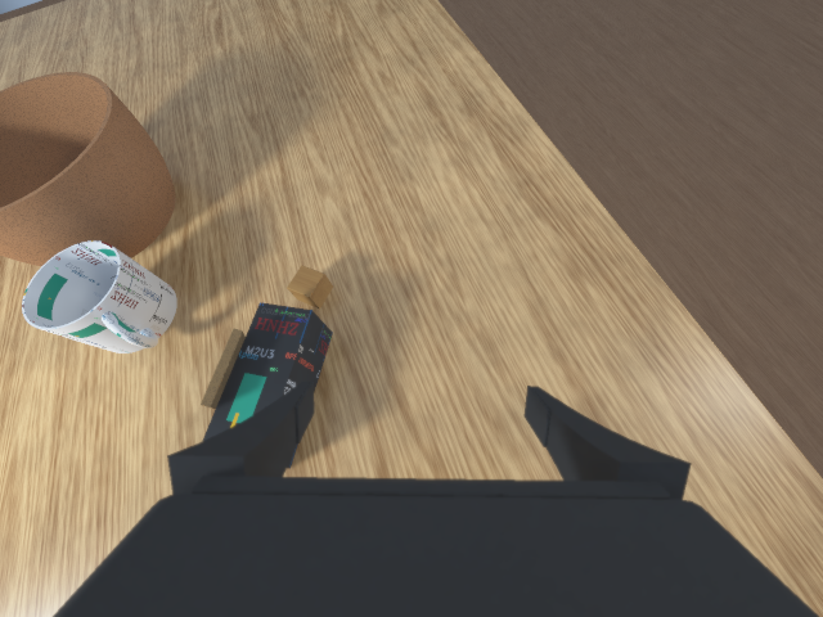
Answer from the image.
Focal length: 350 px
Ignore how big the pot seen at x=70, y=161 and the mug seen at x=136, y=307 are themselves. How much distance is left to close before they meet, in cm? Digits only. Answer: 1.6
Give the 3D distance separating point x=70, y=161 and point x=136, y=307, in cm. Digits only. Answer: 27.0
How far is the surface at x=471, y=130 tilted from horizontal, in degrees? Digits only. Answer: 0
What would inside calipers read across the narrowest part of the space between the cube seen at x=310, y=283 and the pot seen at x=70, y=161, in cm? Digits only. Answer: 18.4
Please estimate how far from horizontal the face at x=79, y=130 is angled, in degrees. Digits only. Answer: 81
